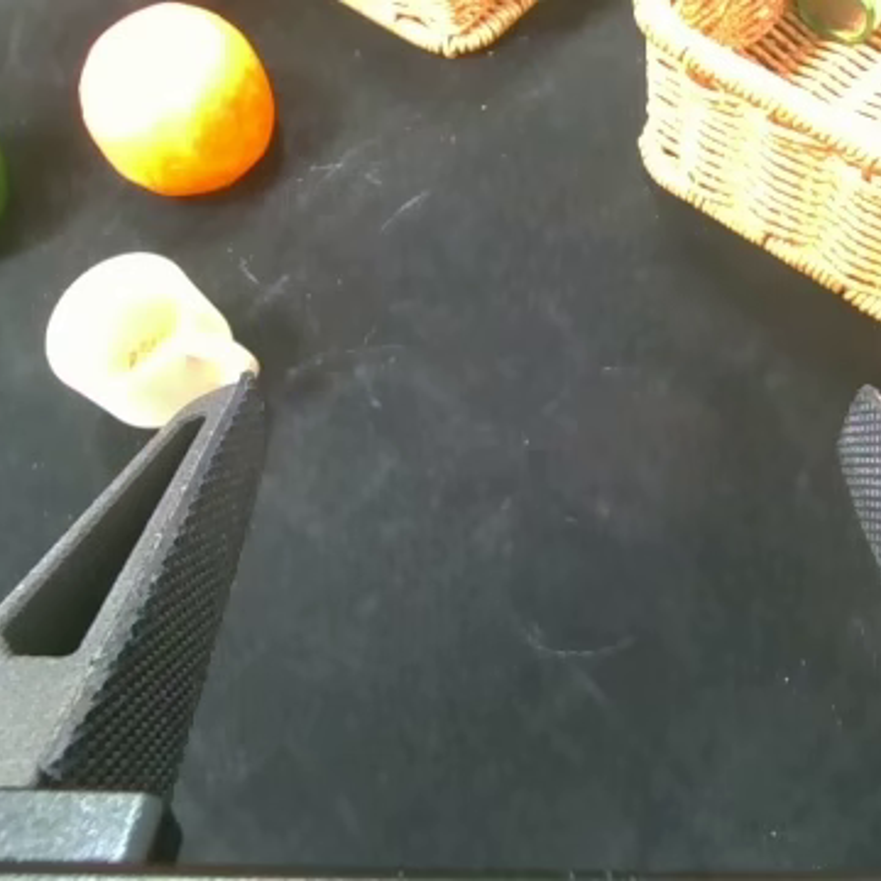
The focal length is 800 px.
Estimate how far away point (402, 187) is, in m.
0.321
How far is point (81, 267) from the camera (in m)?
0.339
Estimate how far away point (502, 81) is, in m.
0.332
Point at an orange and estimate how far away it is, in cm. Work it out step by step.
Position in the image: (174, 86)
Endpoints: (101, 151), (254, 49)
Apparent size = √((254 - 101)² + (151 - 49)²) = 184 px
Actual size ≈ 7.3 cm
Depth = focal length × actual size / apparent size = 800 × 7.3 / 184 = 31.7 cm
